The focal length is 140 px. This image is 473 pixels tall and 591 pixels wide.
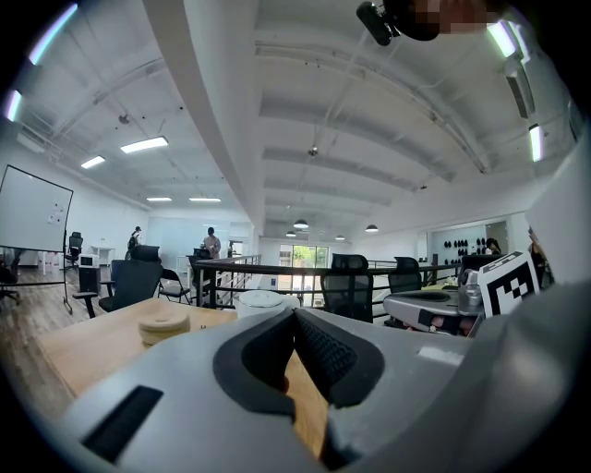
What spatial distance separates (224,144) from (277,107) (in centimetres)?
174.6

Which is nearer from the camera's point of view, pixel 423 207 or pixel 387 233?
pixel 423 207

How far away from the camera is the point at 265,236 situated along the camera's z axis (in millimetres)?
6119

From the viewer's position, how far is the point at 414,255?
14.210 feet

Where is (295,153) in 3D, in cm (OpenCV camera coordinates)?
(0.9, -229.2, 351.5)

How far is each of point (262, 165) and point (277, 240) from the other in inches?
124.82

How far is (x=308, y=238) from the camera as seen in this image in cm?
622.6

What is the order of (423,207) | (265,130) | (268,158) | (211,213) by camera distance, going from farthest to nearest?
1. (211,213)
2. (423,207)
3. (268,158)
4. (265,130)

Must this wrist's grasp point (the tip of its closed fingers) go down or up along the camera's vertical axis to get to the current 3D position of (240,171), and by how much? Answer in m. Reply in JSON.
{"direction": "up", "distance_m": 1.043}

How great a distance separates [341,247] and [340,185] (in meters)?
2.919

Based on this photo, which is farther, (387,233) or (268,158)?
(387,233)

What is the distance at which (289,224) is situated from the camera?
6.368 meters

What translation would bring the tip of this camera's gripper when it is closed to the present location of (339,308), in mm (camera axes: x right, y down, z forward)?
(355, 542, 946)

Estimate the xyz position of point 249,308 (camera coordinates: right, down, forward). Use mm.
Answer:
(-126, 197, 348)

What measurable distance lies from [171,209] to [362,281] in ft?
23.522

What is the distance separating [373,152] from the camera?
3.039 m

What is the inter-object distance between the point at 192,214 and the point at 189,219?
0.225 m

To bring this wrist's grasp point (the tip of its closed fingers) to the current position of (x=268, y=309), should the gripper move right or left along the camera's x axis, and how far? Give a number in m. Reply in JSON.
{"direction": "left", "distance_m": 0.083}

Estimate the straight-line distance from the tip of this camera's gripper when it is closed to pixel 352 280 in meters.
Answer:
1.213

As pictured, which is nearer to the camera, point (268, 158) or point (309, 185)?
point (268, 158)

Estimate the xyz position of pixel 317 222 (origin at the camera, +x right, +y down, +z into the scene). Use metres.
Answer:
(1.000, -0.673, 6.388)

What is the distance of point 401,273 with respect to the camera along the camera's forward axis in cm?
120.1

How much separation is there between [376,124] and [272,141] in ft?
7.871

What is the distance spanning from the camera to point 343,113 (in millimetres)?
2039

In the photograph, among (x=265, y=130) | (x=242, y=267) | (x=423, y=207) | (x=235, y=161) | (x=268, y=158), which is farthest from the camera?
(x=423, y=207)

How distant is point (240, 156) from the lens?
5.835ft

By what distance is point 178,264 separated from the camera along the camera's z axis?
460.3 centimetres
